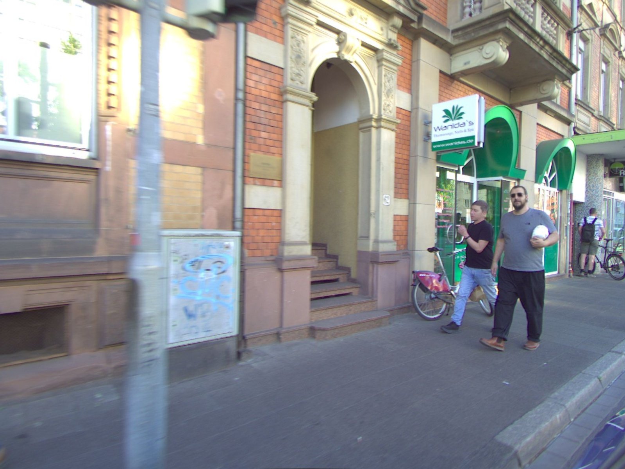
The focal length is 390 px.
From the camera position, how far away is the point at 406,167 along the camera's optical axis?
20.2ft

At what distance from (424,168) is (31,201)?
16.9 feet

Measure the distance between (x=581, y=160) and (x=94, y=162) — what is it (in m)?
13.4

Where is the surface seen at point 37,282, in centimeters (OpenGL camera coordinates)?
(-216, -36, -303)

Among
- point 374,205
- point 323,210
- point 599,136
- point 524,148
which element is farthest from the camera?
point 599,136

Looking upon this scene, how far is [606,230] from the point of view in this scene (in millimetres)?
11371

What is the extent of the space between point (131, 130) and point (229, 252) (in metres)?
1.37

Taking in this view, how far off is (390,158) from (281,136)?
1.94 m

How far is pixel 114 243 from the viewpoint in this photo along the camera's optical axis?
342 centimetres

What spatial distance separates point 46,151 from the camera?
3.29m

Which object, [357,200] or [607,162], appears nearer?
[357,200]

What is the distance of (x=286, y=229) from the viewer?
15.0 ft

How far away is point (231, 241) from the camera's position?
3692 millimetres

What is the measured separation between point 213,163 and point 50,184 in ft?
4.71

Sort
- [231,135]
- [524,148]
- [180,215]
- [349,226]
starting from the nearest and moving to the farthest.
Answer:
1. [180,215]
2. [231,135]
3. [349,226]
4. [524,148]

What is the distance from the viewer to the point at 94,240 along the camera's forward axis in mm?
3289

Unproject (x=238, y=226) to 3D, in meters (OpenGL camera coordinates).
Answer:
(-0.80, 0.09, -4.17)

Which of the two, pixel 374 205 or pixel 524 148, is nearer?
pixel 374 205

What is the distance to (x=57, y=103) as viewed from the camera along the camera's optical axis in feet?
10.9

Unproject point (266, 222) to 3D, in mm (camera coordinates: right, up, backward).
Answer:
(-533, 126, -4452)

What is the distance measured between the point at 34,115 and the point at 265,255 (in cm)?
249

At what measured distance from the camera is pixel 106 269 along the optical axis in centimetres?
326

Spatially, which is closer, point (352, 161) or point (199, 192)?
point (199, 192)
